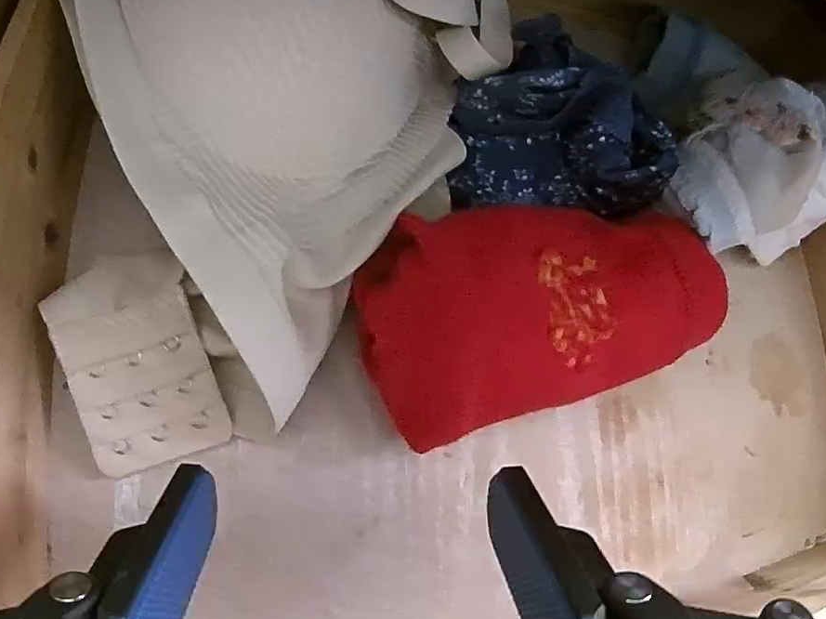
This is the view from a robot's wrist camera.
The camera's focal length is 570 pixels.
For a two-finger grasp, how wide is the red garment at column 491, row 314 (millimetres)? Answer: Roughly 56 millimetres.
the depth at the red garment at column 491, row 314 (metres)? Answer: 0.137 metres from the camera.
